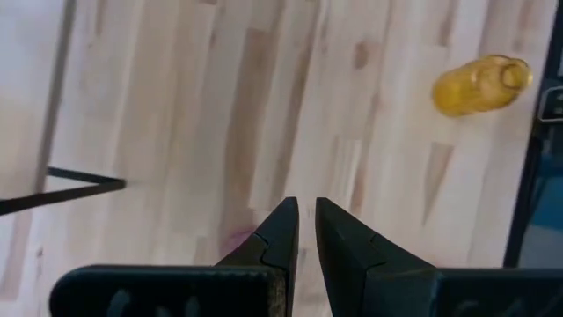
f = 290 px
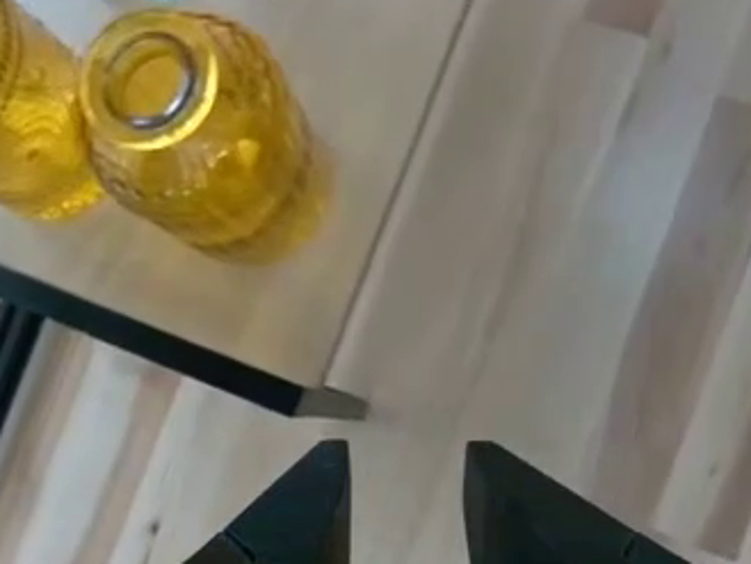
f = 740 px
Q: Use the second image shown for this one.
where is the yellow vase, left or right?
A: left
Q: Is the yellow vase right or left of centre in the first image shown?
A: right
